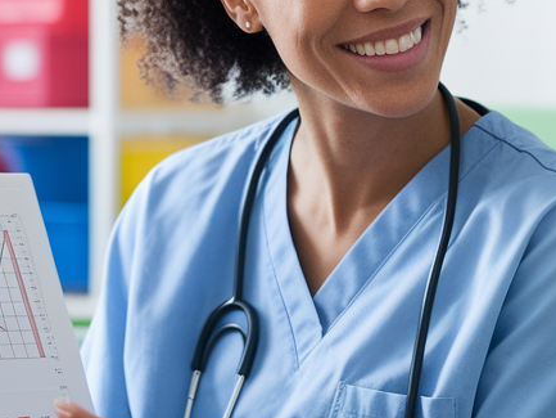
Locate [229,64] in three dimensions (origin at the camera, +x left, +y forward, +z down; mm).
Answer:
(51, 1585, -152)

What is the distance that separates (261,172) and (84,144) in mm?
1782

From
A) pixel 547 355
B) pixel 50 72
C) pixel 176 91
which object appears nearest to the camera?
pixel 547 355

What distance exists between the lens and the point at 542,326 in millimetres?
1122

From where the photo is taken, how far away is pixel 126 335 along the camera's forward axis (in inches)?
54.8

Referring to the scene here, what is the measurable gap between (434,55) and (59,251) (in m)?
1.91

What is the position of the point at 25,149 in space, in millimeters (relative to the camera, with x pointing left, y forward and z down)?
(521, 3156, -123)

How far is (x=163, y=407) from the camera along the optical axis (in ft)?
4.37

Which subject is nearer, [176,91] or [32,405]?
[32,405]

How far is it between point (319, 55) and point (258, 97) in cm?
209

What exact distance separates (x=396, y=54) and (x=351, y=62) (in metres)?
0.04

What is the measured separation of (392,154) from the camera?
1.30 meters

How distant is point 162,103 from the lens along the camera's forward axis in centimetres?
304

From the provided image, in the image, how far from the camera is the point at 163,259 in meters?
1.39

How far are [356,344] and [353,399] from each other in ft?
0.16

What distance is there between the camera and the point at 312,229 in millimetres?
1338

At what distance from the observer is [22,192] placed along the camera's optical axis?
1271 mm

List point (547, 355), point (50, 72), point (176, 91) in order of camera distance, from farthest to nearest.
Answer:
1. point (50, 72)
2. point (176, 91)
3. point (547, 355)

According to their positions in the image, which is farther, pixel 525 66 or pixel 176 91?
pixel 525 66

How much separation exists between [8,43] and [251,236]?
5.92 feet

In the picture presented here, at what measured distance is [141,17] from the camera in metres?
1.59

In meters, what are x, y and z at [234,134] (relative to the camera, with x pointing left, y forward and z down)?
(0.04, 1.51, -0.08)
